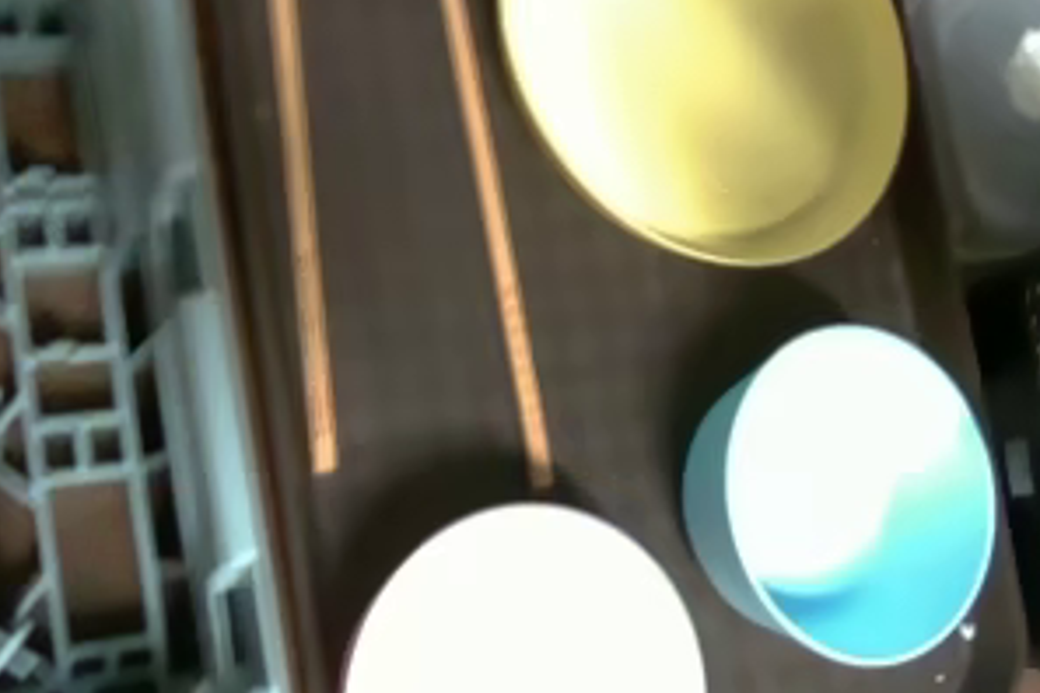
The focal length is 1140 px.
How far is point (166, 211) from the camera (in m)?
0.278
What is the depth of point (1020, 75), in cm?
49.5
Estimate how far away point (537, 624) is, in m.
0.375
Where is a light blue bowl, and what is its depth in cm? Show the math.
Pixel: (866, 617)
Endpoints: (735, 385), (965, 615)
Size in the image = sqrt((965 - 735)^2 + (615 - 385)^2) = 325 px
True size: about 12.1 cm
Depth = focal length * true size / size in the image = 1140 * 12.1 / 325 = 42.4 cm
